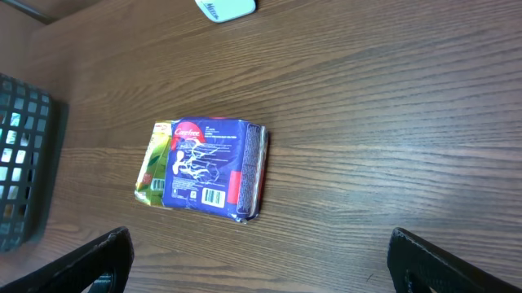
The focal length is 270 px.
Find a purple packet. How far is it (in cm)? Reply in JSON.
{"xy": [218, 145], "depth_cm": 32.7}
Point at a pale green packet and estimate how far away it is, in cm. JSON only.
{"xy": [148, 191], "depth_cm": 37.2}
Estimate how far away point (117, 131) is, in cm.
52.7
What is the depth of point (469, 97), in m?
0.263
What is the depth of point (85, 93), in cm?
61.6
